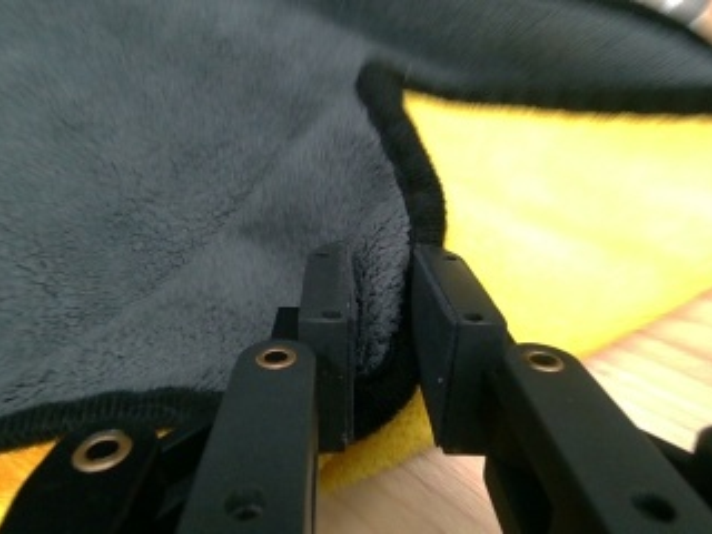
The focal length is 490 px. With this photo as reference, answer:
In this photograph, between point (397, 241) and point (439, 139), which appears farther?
point (439, 139)

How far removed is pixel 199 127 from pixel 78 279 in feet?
0.221

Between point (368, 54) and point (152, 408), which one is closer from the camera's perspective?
point (152, 408)

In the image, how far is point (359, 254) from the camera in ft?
0.392

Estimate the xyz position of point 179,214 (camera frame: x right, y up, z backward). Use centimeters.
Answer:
(-5.5, 1.6, -14.8)

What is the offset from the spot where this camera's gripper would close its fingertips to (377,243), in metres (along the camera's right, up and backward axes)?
(0.000, 0.012, -0.007)

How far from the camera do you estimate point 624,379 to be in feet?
0.414

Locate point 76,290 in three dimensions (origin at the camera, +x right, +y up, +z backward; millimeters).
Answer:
(-76, -6, -129)

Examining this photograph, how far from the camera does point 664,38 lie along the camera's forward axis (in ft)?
0.568

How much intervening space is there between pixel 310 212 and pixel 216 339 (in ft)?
0.146

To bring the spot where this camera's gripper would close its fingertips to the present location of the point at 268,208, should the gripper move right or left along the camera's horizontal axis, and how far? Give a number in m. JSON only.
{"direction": "left", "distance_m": 0.032}

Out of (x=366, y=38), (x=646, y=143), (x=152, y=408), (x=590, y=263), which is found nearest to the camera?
(x=152, y=408)

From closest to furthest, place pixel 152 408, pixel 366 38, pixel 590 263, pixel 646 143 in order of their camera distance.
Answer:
pixel 152 408 → pixel 590 263 → pixel 646 143 → pixel 366 38

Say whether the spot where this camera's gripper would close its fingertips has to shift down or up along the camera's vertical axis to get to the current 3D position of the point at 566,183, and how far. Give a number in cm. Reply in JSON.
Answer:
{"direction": "up", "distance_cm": 3.1}

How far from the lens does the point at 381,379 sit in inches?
3.74

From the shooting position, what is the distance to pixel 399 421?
9.6 centimetres

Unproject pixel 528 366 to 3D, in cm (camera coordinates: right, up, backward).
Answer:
(2.4, -1.4, -6.8)

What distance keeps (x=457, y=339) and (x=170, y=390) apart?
66 millimetres

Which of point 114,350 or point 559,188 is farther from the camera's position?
point 559,188

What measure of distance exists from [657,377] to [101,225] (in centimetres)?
16.5

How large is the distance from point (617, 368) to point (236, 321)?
0.096 metres

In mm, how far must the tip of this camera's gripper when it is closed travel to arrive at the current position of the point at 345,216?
29

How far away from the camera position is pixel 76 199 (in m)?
0.155

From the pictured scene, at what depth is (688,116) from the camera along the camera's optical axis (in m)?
0.156

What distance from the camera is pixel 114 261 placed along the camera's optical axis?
137mm

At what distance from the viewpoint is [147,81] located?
0.592 feet

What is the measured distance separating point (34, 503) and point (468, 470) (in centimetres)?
9.7
